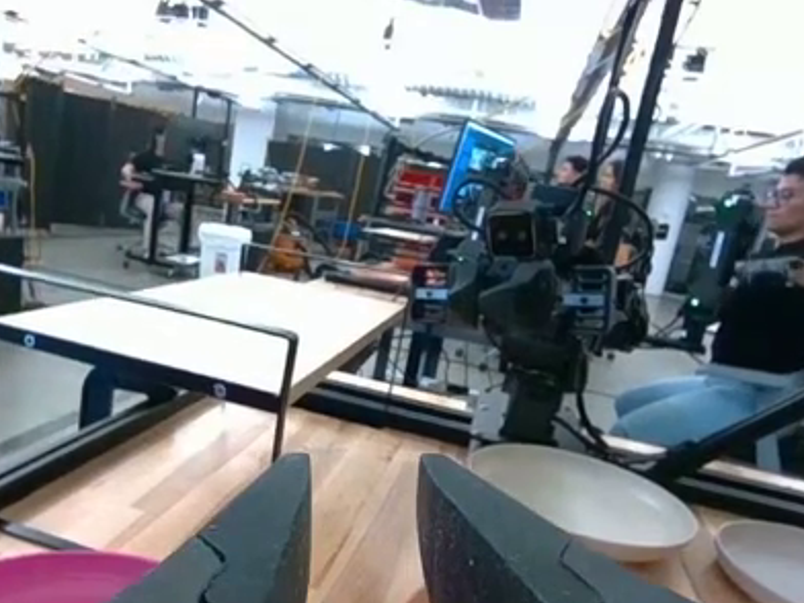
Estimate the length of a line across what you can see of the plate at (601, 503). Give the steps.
True size: about 19.7 cm
Edge pixels: (485, 447), (683, 546)
Size in the image = sqrt((683 - 485)^2 + (546 - 447)^2) = 221 px
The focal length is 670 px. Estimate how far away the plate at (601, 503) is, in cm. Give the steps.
Distance = focal length * true size / size in the image = 670 * 19.7 / 221 = 59.7 cm
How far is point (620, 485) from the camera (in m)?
0.633
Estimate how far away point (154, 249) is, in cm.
480.2
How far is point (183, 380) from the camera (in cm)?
37.3
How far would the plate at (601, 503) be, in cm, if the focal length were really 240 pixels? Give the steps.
Distance = focal length * true size / size in the image = 240 * 19.7 / 221 = 21.4 cm
